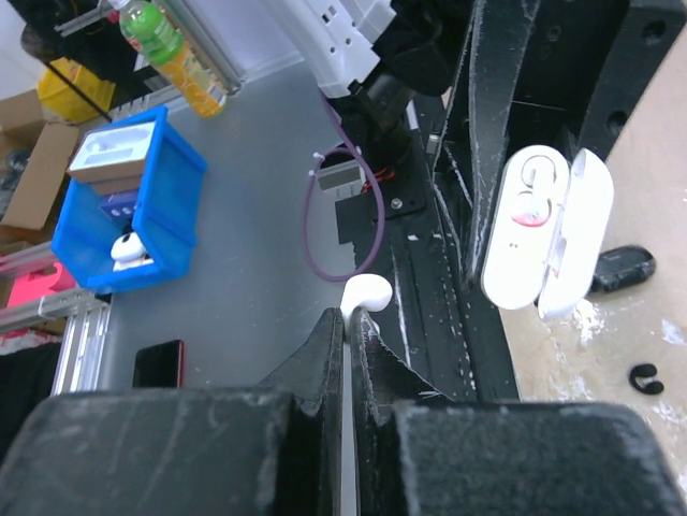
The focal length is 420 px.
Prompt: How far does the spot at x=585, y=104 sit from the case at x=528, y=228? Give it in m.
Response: 0.056 m

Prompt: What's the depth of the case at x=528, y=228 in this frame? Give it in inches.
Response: 6.5 in

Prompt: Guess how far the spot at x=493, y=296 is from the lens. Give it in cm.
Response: 17.2 cm

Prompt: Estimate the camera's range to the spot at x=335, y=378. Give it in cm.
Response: 8.6 cm

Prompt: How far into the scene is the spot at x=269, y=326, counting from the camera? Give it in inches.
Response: 20.7 in

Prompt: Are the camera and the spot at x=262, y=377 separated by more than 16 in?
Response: yep

